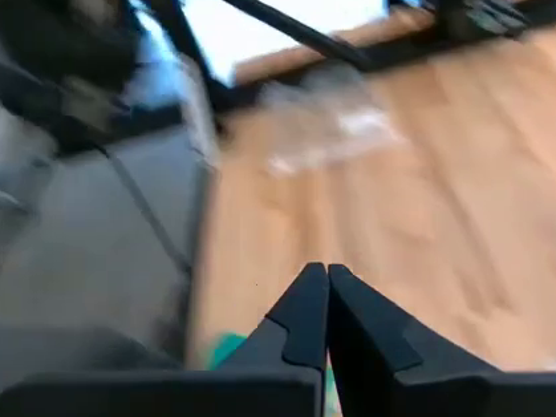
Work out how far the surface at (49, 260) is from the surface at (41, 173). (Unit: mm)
715 mm
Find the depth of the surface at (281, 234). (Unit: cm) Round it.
46 cm
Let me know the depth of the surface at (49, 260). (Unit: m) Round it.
1.76 m
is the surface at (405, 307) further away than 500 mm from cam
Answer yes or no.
No
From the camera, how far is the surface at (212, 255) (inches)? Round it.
18 in
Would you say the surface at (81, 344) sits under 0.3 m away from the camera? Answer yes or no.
No
